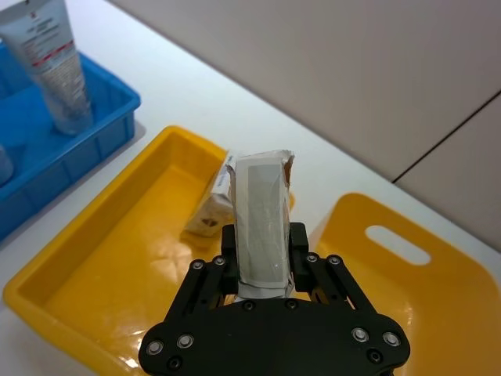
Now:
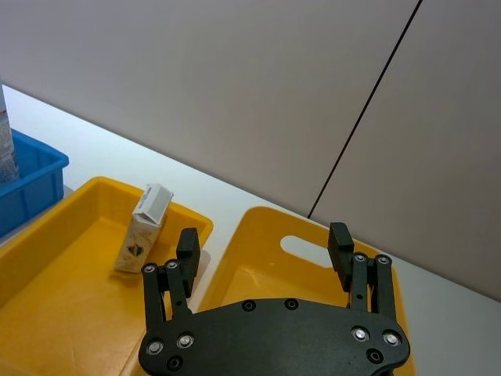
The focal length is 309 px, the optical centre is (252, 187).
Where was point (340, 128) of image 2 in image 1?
[478, 92]
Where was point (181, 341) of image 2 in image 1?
on the gripper
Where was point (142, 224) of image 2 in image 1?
[219, 204]
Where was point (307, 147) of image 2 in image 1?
[420, 107]
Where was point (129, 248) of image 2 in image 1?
[203, 220]
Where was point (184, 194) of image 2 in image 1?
[260, 141]
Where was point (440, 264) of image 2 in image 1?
out of view
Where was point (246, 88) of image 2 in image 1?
[361, 19]
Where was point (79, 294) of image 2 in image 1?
[151, 253]
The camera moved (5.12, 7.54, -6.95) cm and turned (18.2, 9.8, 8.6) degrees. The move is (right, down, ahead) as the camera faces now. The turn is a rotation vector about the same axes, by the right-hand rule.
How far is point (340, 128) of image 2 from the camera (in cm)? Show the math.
Same point in image 1: (478, 92)
Lens distortion: small
Without the rotation = (478, 92) rotated by (-18.2, -9.8, -8.6) degrees = (389, 173)
Disparity in x = 389 - 340 = 49 px
Pixels from centre = 389 - 252 = 137 px
Depth = (focal length * move right - pixels from centre * move ahead) / disparity = (309 * 5.12 - 137 * (-6.95)) / 49 = (1582.08 - (-952.15)) / 49 = 2534.23 / 49 = 51.7 cm
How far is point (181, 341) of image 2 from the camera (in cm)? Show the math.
Same point in image 1: it moves with the camera, so can't triangulate
Depth by eye: about 11.1 cm
